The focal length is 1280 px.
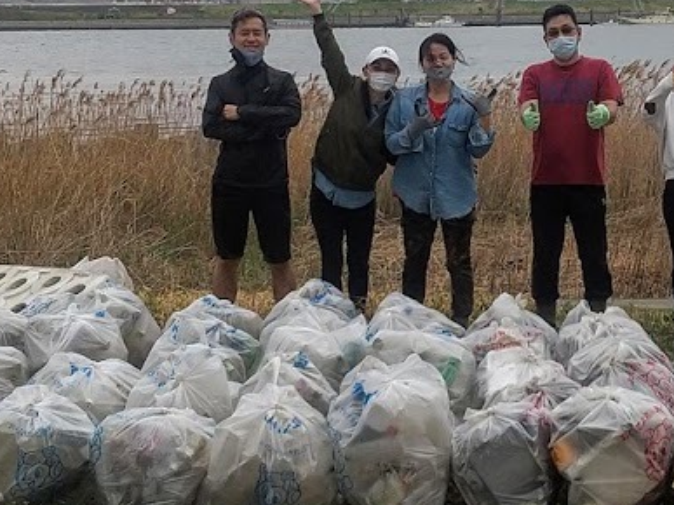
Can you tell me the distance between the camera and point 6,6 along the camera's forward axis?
2817 inches

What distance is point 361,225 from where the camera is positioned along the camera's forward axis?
772cm

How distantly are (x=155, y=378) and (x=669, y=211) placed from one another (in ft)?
10.6

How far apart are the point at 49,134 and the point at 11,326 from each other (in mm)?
6320

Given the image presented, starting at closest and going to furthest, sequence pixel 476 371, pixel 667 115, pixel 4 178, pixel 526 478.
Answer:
pixel 526 478
pixel 476 371
pixel 667 115
pixel 4 178

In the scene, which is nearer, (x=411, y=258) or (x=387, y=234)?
(x=411, y=258)

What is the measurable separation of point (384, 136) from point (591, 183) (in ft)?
4.04

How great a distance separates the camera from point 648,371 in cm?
514

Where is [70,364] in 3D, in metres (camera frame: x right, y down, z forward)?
(-1.09, 0.46, 5.52)

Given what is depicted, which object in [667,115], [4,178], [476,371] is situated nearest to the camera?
[476,371]

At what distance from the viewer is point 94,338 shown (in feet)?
20.4

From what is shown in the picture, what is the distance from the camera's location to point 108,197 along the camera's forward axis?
11.1 m

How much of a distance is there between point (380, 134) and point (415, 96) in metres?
0.31

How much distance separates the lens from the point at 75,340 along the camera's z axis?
617 centimetres

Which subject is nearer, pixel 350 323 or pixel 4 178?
pixel 350 323

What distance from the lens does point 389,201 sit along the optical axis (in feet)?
40.3

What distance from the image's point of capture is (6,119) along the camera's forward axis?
503 inches

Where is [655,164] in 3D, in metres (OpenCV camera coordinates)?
(2.88, -0.79, 11.29)

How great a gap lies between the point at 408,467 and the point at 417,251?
2999mm

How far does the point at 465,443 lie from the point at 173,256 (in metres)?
6.23

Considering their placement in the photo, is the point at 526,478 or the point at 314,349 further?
the point at 314,349

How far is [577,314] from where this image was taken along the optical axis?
600 centimetres

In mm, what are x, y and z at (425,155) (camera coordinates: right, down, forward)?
(519, -562, 7379)
